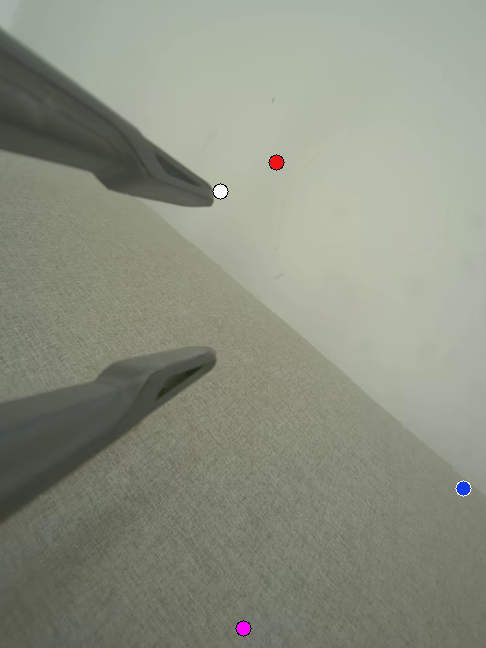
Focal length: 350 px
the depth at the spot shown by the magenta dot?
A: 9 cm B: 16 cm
B: 16 cm
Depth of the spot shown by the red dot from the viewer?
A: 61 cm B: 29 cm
A: 61 cm
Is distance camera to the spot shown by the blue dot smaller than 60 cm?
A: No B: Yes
B: Yes
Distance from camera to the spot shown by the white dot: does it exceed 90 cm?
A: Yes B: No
B: No
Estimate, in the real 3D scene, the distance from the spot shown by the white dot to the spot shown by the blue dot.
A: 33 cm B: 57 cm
B: 57 cm
